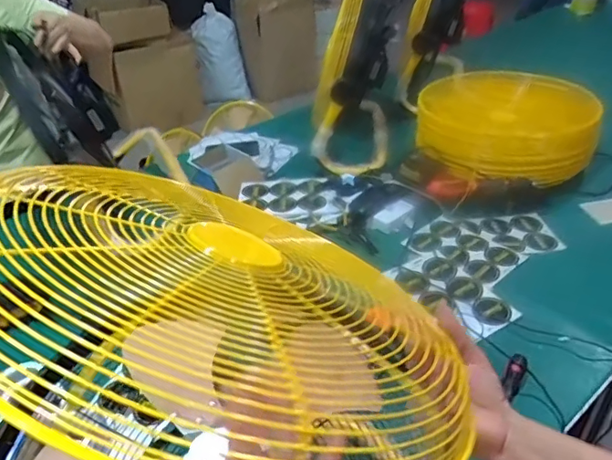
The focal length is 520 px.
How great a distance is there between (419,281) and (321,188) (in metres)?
0.354

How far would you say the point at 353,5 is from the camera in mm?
1263

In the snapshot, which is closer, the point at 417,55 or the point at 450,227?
the point at 450,227

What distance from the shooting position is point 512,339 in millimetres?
899

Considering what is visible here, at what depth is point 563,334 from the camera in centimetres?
90.1

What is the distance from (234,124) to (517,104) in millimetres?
1664

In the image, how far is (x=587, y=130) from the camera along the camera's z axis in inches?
49.44

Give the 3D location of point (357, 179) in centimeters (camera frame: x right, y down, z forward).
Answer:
(12.4, -12.4, 126.5)

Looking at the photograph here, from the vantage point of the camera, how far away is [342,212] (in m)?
1.185

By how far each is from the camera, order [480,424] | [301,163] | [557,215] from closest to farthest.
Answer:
[480,424] → [557,215] → [301,163]

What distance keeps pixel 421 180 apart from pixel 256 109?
1518mm

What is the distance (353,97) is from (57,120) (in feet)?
2.546

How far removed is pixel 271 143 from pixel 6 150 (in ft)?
2.276

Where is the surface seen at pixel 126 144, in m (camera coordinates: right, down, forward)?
(-0.489, -0.232, 1.389)

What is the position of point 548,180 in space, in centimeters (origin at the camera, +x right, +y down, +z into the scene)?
(54.9, -11.3, 119.3)

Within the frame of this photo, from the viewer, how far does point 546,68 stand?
218.2cm

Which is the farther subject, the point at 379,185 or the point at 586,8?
the point at 586,8

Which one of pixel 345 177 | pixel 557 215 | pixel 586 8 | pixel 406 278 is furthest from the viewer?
pixel 586 8

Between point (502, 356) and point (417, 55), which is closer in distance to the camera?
point (502, 356)

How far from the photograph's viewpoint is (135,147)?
4.668ft

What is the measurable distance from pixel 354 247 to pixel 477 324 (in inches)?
12.90

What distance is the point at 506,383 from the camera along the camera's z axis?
2.691 ft

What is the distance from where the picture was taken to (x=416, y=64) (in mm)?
1598
